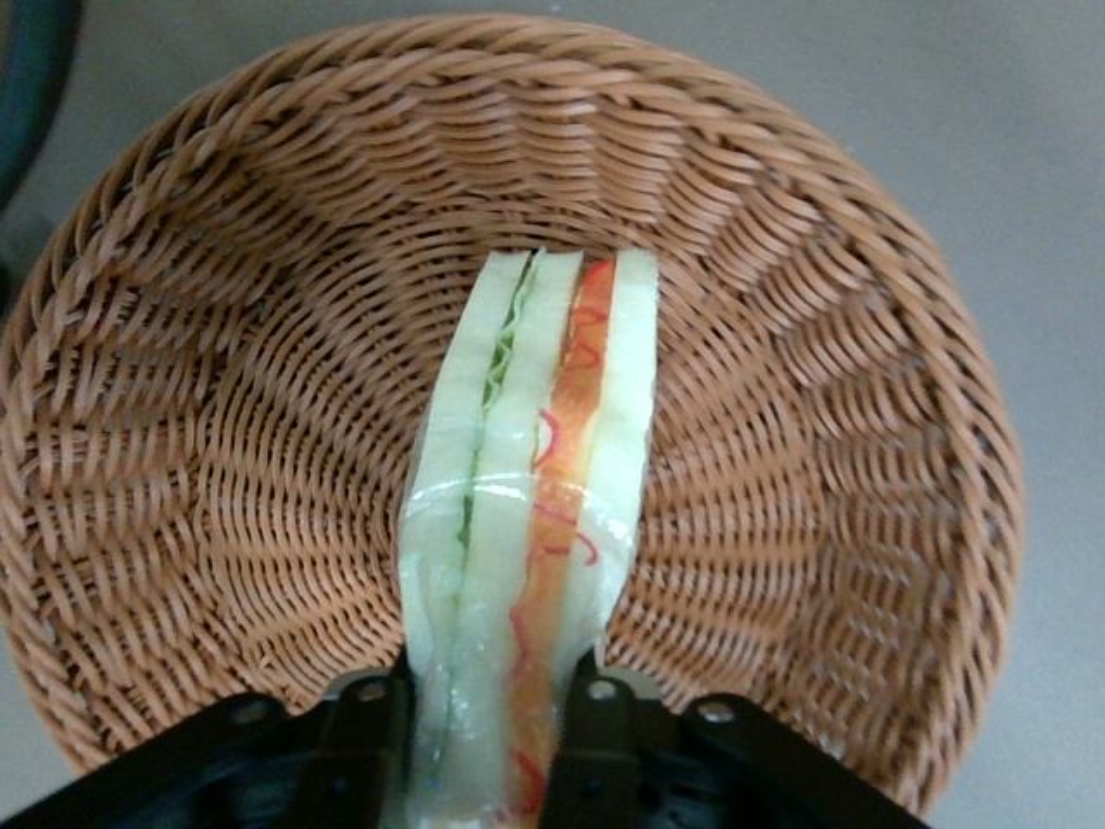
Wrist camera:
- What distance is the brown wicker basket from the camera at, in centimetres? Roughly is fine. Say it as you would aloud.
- Twenty-three centimetres
